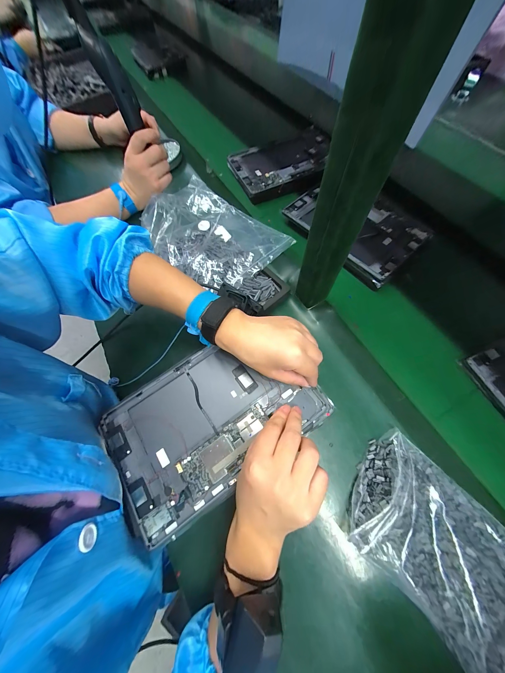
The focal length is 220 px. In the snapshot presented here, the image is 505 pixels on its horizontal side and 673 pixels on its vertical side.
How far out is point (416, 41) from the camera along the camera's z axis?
0.406 ft

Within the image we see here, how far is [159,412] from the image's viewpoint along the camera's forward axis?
295mm

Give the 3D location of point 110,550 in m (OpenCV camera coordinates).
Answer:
(-0.136, 0.205, 0.208)

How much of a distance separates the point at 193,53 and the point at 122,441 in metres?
1.204

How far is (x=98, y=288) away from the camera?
0.871 feet

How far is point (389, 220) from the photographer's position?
444mm

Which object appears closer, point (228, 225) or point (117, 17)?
point (228, 225)

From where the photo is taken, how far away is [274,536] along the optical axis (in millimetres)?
203

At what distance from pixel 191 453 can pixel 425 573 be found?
30.0cm

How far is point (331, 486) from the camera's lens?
0.290m

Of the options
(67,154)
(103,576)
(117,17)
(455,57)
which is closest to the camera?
(103,576)

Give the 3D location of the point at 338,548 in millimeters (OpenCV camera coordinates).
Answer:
(104, 256, 263)

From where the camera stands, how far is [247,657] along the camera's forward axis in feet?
0.492

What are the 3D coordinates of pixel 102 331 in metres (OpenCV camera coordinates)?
(-0.277, -0.010, 0.402)

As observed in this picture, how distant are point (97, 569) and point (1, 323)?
9.24 inches

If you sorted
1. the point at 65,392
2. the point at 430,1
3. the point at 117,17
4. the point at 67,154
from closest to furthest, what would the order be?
1. the point at 430,1
2. the point at 65,392
3. the point at 67,154
4. the point at 117,17

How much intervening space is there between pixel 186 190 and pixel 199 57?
67.8 centimetres

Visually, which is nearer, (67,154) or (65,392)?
(65,392)

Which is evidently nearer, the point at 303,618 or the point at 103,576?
the point at 103,576

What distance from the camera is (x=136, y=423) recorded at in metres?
0.288

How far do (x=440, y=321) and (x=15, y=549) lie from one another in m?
0.594

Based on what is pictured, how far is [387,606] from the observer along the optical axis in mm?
248

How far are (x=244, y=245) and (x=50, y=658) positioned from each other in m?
0.504
